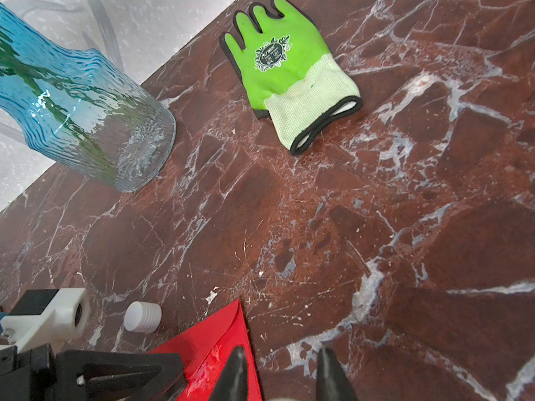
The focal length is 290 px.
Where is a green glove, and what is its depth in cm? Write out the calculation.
Position in the image: (302, 91)
Endpoints: (248, 97), (325, 43)
Size in pixels = √((325 - 248)² + (97 - 43)²) = 94 px
Actual size ≈ 9.2 cm
Depth = focal length × actual size / size in pixels = 290 × 9.2 / 94 = 28.4 cm
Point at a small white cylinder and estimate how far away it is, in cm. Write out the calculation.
Position in the image: (143, 314)
Endpoints: (125, 315), (160, 319)
Size in pixels = √((160 - 125)² + (319 - 315)²) = 35 px
Actual size ≈ 3.1 cm
Depth = focal length × actual size / size in pixels = 290 × 3.1 / 35 = 25.7 cm
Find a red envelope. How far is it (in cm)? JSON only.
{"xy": [205, 344], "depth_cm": 23.0}
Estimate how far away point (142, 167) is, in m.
0.35
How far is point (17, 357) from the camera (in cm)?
17.3
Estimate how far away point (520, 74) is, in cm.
19.5
